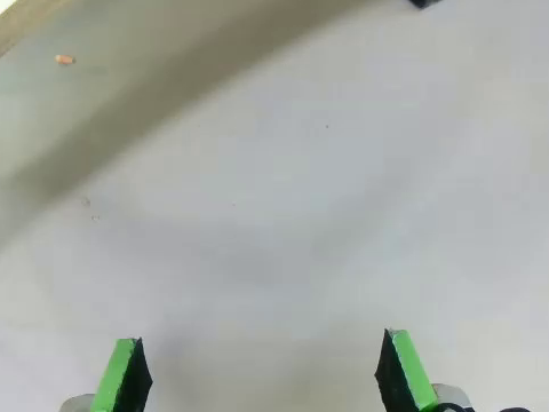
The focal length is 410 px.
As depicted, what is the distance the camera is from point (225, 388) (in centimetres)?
22.4

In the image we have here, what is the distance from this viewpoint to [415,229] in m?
0.230

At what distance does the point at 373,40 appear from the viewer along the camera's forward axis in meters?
0.249

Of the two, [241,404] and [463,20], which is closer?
[241,404]

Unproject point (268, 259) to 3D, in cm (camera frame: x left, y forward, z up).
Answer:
(0.3, 23.4, -3.0)

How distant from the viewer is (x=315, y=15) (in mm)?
254

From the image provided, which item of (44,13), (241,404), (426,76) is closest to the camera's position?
(44,13)

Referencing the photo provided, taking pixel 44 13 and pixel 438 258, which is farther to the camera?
pixel 438 258

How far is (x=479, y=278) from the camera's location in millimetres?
223

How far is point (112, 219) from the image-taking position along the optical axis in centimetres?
24.4

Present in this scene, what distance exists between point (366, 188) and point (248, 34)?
4.89 inches

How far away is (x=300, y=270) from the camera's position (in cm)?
23.1

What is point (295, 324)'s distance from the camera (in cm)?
22.7

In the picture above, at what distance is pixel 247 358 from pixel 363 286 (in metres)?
0.078

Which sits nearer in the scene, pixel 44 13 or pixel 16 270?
pixel 44 13

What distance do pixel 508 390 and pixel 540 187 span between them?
0.129 m

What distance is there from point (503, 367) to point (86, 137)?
304mm

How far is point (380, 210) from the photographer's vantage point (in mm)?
233

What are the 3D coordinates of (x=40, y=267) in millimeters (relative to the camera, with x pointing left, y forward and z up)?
(155, 244, -39)

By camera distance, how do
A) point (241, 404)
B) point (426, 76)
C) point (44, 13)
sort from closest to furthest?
point (44, 13) → point (241, 404) → point (426, 76)

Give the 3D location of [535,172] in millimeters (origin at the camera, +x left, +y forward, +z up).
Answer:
(-167, 229, 24)

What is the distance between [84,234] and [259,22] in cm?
17.8

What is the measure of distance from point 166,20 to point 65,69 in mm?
82
